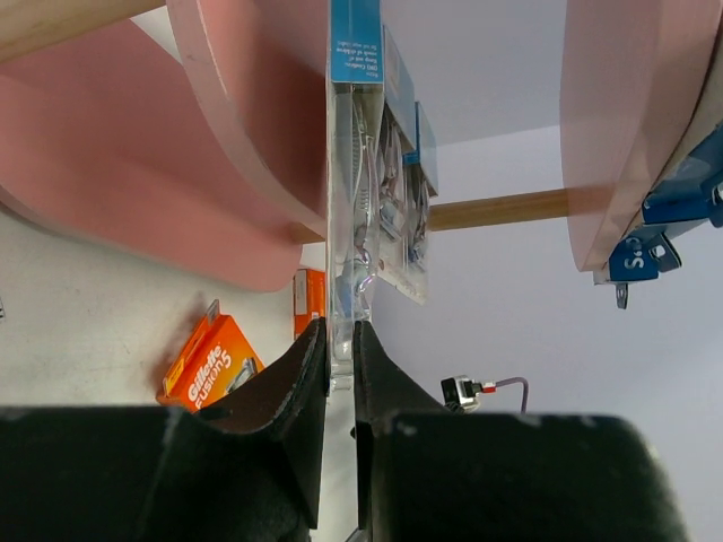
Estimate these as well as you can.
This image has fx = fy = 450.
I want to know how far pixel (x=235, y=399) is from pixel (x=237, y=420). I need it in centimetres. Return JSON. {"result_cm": 1.5}
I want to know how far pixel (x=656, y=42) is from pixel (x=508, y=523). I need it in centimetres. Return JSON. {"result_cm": 16.3}
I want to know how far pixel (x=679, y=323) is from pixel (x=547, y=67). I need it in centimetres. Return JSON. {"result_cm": 47.7}
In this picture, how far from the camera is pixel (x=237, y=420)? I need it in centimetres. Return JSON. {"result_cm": 6.9}
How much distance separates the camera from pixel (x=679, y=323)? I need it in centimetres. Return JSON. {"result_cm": 73.9}
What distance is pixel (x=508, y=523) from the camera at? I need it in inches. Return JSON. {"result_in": 1.1}
